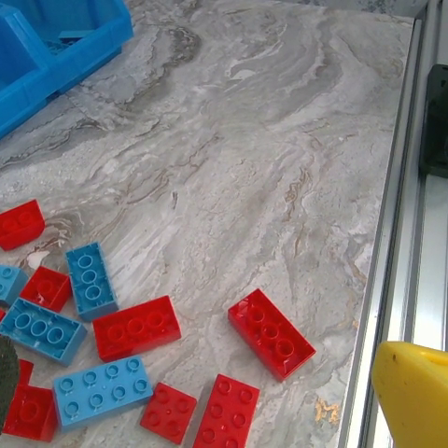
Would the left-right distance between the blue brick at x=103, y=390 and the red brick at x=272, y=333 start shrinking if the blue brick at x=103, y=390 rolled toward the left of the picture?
no
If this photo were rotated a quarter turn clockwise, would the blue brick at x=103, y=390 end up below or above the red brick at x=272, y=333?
above
